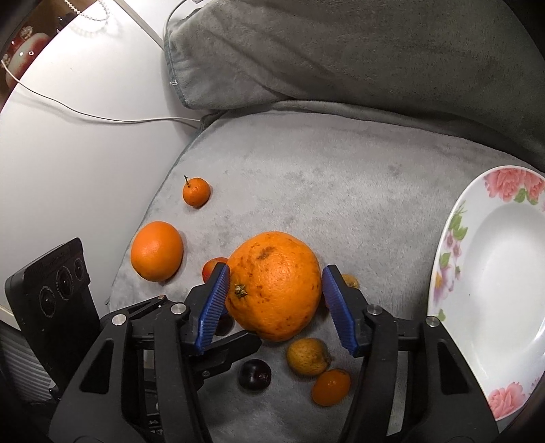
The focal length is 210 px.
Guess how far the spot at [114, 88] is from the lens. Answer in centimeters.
Somewhere near 22.6 centimeters.

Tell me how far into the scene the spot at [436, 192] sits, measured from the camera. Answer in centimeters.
Somewhere near 13.1 centimeters.

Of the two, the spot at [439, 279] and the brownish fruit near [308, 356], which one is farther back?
The brownish fruit near [308, 356] sits farther back.

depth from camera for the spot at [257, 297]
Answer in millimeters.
The spot at [257, 297] sits about 109 millimeters away.

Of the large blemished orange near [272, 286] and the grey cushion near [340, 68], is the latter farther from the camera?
Yes.

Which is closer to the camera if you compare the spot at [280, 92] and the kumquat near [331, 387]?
The kumquat near [331, 387] is nearer the lens.

